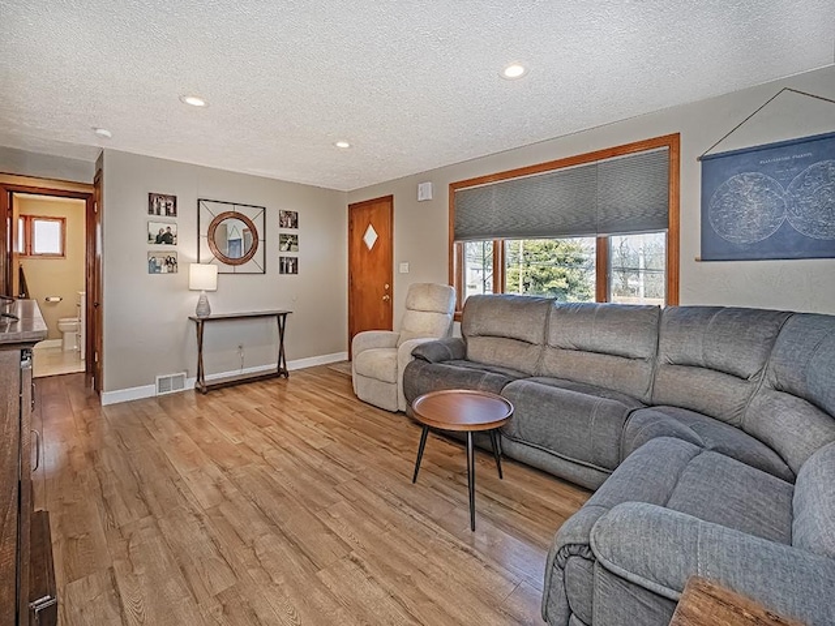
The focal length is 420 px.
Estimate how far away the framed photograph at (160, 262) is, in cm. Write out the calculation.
Endpoints: (147, 262), (177, 262)
True size: about 30.9 cm
Size in pixels = 177 - 147 = 30 px
Depth = focal length * true size / size in pixels = 420 * 30.9 / 30 = 432.6 cm
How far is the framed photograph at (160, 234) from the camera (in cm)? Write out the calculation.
Endpoints: (147, 233), (177, 233)
True size: about 30.1 cm
Size in pixels = 177 - 147 = 30 px
Depth = focal length * true size / size in pixels = 420 * 30.1 / 30 = 421.4 cm
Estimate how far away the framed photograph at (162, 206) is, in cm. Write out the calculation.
Endpoints: (148, 205), (177, 205)
True size: about 29.7 cm
Size in pixels = 177 - 148 = 29 px
Depth = focal length * true size / size in pixels = 420 * 29.7 / 29 = 430.1 cm
